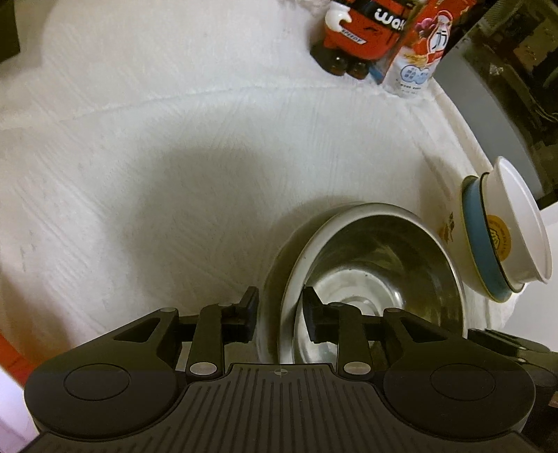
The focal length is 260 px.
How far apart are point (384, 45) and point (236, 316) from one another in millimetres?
357

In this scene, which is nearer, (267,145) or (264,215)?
(264,215)

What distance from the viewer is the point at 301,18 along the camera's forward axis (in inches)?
11.56

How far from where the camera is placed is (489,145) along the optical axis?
0.351 m

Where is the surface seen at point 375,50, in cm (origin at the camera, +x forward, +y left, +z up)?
(27.3, -12.6, 23.6)

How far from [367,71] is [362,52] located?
68 mm

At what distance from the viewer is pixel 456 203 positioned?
23.1cm

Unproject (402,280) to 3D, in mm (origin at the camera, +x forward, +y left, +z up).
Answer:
(195, -100, -42)

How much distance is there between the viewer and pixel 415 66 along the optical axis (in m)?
0.291

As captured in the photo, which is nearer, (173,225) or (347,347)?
(347,347)

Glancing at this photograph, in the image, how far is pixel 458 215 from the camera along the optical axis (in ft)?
0.730

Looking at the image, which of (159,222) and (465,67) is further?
(465,67)

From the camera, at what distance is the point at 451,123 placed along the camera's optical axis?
397 mm

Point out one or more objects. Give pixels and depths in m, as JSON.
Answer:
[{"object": "steel bowl", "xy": [377, 264], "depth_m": 0.197}, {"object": "white cloth", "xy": [174, 174], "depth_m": 0.196}]

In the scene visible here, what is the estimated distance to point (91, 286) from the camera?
0.147 meters

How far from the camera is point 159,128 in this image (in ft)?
0.657

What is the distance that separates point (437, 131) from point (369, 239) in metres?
0.329

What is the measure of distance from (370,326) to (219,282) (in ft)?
0.396
